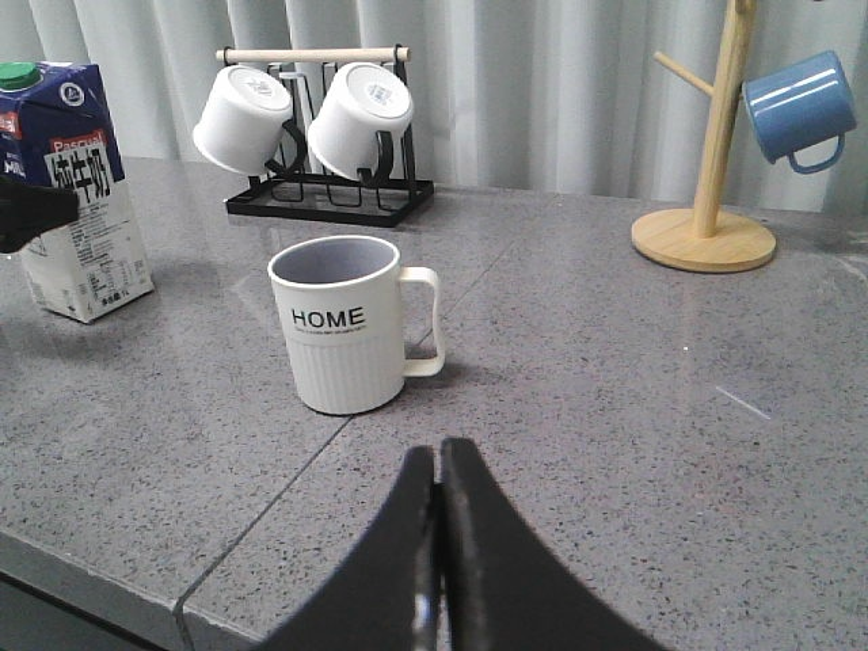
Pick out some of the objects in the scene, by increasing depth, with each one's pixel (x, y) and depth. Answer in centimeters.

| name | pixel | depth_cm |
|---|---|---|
| white mug | [338, 301] | 39.3 |
| blue mug | [809, 102] | 53.4 |
| wooden mug tree | [703, 236] | 63.2 |
| white mug | [362, 101] | 65.0 |
| white mug | [239, 129] | 71.9 |
| black dish rack | [304, 193] | 84.5 |

